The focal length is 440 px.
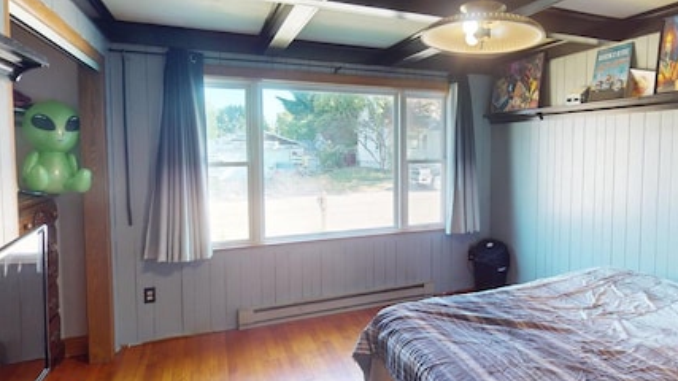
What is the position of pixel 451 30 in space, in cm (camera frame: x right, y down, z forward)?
(45, -63, 168)

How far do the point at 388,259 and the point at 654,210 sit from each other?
220 centimetres

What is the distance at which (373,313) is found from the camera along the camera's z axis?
12.8 feet

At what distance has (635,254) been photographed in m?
2.77

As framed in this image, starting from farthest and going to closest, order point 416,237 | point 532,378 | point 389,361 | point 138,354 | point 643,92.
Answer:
point 416,237 > point 138,354 > point 643,92 > point 389,361 > point 532,378

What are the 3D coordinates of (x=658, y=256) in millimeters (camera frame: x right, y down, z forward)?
(2068, 432, 2619)

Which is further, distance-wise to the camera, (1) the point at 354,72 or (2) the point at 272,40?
(1) the point at 354,72

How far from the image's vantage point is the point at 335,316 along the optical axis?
3.89 m

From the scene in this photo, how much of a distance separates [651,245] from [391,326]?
1.87 meters

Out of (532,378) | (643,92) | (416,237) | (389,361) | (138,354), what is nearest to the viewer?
(532,378)

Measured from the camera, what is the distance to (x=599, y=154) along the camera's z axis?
9.79 feet

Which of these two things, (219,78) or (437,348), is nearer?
(437,348)

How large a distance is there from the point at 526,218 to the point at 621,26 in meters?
1.76

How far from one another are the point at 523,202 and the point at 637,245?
115 cm

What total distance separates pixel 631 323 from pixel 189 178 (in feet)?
9.64

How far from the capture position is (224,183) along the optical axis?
3.67 metres

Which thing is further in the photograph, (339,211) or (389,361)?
(339,211)

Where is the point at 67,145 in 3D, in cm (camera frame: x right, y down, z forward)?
(-162, -28, 296)

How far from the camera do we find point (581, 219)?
317 cm

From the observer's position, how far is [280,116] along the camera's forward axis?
374 centimetres

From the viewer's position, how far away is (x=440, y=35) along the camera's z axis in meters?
1.70

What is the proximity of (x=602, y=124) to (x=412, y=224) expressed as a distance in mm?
1879

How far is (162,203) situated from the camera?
11.1ft
